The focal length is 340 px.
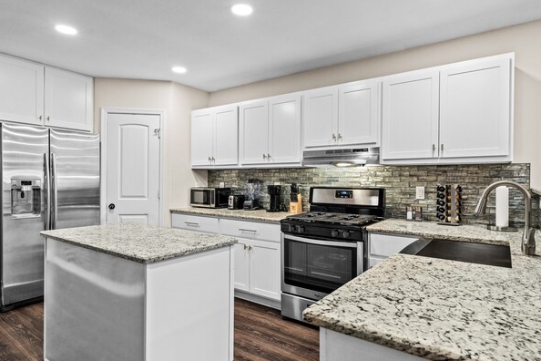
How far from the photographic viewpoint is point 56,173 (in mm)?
3570

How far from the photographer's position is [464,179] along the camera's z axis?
295 cm

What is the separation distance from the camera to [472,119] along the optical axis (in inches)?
104

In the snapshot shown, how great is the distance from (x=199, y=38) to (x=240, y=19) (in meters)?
0.54

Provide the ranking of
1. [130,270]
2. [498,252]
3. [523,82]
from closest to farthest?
[130,270] → [498,252] → [523,82]

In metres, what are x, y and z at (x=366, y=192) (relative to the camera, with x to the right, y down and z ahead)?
(0.94, 0.12, 3.31)

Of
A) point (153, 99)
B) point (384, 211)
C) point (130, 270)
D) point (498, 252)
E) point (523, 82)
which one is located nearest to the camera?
point (130, 270)

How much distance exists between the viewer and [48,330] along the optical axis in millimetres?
2254

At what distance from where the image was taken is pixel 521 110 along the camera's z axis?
271 cm

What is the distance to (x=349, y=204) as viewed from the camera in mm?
3389

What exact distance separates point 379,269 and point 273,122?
2658 mm

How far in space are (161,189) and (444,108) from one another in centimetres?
320

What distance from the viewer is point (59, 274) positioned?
85.2 inches

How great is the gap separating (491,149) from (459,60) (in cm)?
91

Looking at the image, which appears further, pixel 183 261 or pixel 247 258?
pixel 247 258

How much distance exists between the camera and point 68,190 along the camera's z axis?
145 inches

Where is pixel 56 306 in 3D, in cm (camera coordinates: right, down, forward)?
(-141, 83, 218)

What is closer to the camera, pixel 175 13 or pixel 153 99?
pixel 175 13

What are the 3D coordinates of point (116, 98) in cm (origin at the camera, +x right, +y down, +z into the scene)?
(-191, -101, 413)

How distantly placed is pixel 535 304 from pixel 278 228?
7.95 ft

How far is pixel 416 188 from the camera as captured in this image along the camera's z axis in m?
3.13

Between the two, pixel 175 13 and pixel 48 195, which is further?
pixel 48 195

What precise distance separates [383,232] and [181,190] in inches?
107
